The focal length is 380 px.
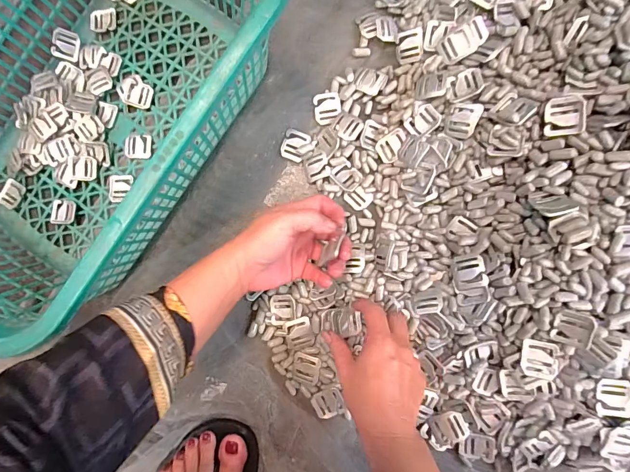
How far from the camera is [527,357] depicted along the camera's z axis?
0.387 metres

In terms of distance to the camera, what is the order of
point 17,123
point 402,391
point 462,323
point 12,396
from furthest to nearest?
point 17,123 → point 462,323 → point 402,391 → point 12,396

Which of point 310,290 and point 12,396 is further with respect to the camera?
point 310,290

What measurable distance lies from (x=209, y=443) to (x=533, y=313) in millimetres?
360

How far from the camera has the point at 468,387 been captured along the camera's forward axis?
0.422 m

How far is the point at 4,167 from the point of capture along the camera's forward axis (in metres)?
0.470

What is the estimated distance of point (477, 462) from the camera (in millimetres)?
436

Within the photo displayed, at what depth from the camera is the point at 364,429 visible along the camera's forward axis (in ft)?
1.069

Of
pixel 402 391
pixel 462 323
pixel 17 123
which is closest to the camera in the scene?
pixel 402 391

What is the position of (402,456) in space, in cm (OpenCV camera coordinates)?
(6.8, 17.6, 31.2)

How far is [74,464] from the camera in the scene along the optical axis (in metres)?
0.231

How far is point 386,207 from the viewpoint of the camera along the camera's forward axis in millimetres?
444

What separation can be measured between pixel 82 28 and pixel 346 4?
338 mm

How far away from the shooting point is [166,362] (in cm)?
28.4

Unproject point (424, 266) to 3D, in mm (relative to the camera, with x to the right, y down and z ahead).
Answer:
(116, 33, 423)

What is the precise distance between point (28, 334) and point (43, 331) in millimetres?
13

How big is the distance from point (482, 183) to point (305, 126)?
0.205 meters

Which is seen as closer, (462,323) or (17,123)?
(462,323)

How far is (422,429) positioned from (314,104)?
387 millimetres

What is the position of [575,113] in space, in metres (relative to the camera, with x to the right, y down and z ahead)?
(0.231, -0.110, 0.362)

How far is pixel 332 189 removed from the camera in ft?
1.463

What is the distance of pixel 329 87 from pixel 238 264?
25.4cm
